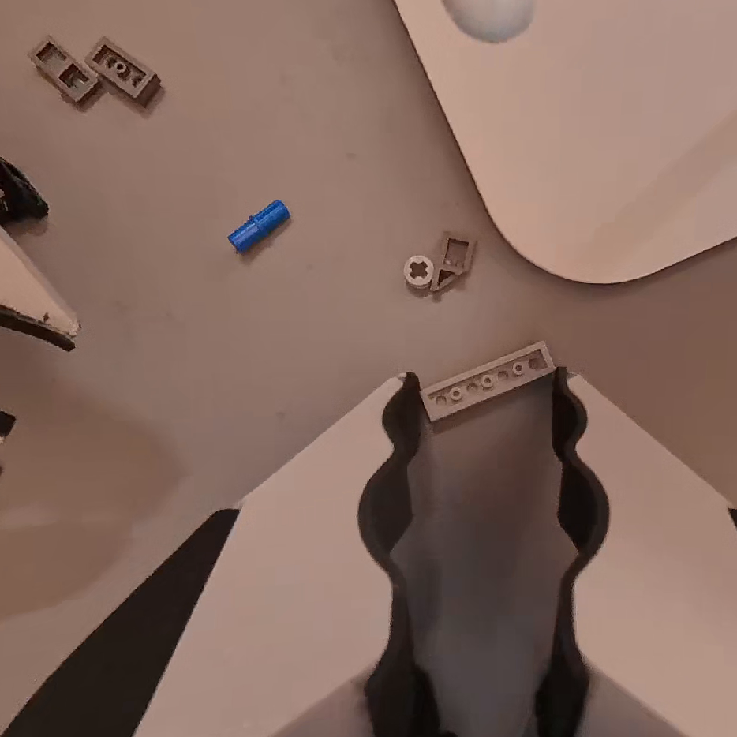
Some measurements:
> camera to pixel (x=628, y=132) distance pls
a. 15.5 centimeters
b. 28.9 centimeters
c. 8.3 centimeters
a
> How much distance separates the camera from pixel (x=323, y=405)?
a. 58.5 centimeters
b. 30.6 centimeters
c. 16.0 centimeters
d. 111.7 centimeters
c
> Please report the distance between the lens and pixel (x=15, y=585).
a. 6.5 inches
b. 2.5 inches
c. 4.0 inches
a
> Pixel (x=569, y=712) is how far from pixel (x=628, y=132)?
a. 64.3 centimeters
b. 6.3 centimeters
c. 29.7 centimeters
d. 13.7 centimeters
d
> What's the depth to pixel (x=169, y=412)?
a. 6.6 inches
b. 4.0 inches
a
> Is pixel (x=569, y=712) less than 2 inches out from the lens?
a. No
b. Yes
a
